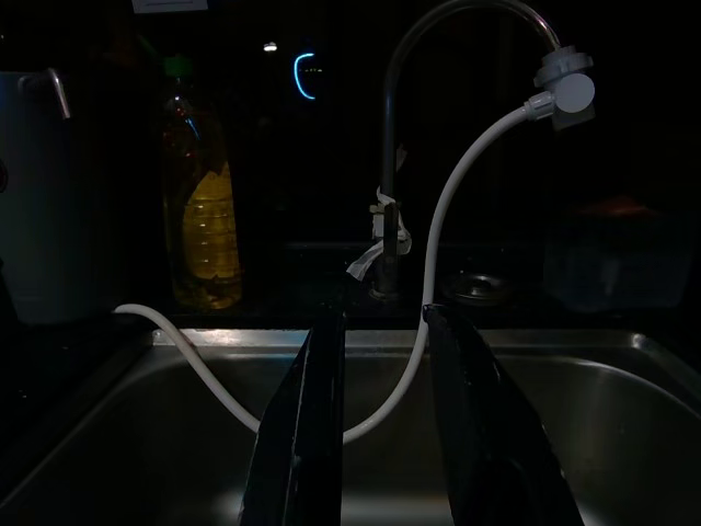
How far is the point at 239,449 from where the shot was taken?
465 millimetres

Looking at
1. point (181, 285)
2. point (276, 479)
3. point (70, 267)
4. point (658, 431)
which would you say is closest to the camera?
point (276, 479)

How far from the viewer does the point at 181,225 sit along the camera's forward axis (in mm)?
491

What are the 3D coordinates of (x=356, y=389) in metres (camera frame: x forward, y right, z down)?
(0.468, 0.007, 0.150)

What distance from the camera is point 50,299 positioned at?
1.459ft

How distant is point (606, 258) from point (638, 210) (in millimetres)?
56

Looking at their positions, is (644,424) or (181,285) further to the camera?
(181,285)

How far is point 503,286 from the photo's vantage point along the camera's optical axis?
513 mm

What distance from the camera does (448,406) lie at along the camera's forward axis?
0.082 m

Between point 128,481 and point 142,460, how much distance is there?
0.81 inches

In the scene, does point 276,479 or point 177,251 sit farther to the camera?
point 177,251

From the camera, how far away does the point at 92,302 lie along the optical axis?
46.3 cm

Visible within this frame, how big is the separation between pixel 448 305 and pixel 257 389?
22.8 centimetres

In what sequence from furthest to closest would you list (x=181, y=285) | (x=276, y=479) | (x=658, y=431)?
1. (x=181, y=285)
2. (x=658, y=431)
3. (x=276, y=479)

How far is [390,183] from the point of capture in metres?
0.475

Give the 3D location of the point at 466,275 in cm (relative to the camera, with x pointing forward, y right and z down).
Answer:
(53.4, 14.0, 3.4)

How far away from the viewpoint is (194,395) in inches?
17.77

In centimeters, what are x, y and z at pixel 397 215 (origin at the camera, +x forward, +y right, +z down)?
(44.3, 4.7, -3.2)

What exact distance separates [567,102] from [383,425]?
0.348m

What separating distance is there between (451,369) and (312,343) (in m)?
0.027

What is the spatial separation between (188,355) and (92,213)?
0.175 metres

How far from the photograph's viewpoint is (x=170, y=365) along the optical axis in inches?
17.73
